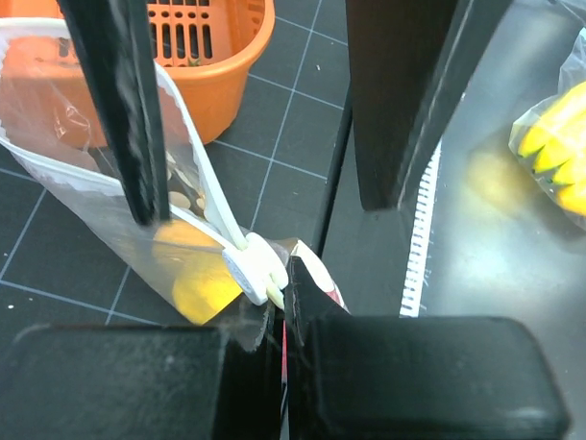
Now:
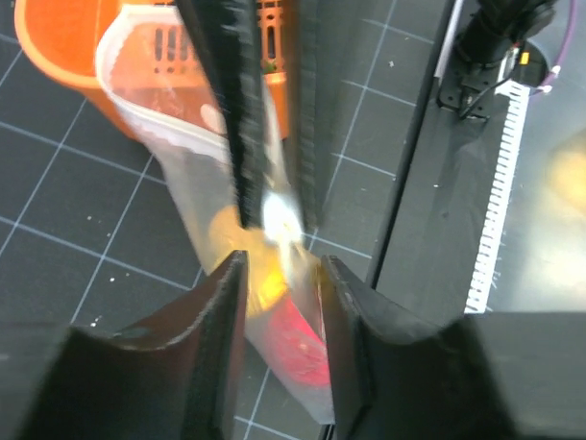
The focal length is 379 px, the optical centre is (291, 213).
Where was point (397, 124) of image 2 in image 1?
[326, 127]
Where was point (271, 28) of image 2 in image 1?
[193, 26]
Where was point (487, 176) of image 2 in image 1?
[414, 177]
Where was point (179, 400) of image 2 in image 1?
on the gripper
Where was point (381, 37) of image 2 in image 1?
[307, 42]
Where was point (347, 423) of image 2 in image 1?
on the gripper
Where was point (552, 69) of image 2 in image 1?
hidden
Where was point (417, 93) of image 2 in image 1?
[344, 98]
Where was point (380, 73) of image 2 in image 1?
[308, 77]
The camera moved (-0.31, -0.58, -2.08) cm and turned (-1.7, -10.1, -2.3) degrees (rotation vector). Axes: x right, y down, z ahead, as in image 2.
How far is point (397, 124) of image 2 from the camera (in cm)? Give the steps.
In image 1: (326, 127)
Lens distortion: small
Without the rotation = (326, 127) rotated by (1.7, 10.1, 2.3) degrees = (400, 115)
Parallax in y = 115 - 124 = -9 px, too small to triangulate
Depth by eye ≈ 48.5 cm
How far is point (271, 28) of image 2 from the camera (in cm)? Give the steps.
In image 1: (193, 26)
Lens distortion: small
Without the rotation = (193, 26) rotated by (1.7, 10.1, 2.3) degrees = (269, 15)
Parallax in y = 15 - 28 = -13 px
Pixels from centre = 15 - 213 = -198 px
Depth = (focal length × move down - pixels from centre × move ahead) / parallax = (379 × (-0.58) - (-198) × (-2.08)) / (-13) = (-219.82 - 411.84) / (-13) = -631.66 / (-13) = 48.6 cm
